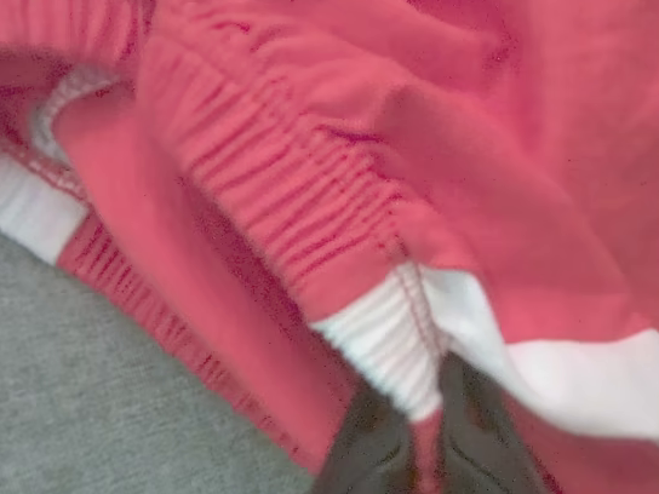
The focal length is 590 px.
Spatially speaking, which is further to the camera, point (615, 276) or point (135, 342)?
point (135, 342)

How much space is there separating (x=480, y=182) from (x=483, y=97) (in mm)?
24

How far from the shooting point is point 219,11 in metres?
0.10

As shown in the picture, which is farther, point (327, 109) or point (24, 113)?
point (24, 113)

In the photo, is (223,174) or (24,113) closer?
(223,174)

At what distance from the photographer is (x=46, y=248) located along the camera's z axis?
0.421 ft

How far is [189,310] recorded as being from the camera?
0.11 meters

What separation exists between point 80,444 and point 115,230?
4.3cm

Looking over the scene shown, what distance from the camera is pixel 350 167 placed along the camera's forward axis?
0.318ft

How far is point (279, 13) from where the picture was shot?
11.4 centimetres

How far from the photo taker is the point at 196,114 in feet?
0.33

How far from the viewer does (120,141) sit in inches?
4.64

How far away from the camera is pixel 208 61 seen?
0.10 meters

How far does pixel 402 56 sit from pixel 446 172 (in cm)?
2.7

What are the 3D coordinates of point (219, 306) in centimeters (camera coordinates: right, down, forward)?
(-1.9, 1.1, 11.0)

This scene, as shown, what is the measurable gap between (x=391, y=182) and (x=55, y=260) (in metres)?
0.07

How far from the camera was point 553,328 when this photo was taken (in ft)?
0.33

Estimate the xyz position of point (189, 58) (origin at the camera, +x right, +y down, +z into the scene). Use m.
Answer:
(-0.022, -0.029, 0.101)

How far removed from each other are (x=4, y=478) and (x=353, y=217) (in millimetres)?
82

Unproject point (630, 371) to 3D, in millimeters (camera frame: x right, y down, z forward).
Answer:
(54, 22, 98)

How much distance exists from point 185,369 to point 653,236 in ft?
0.33
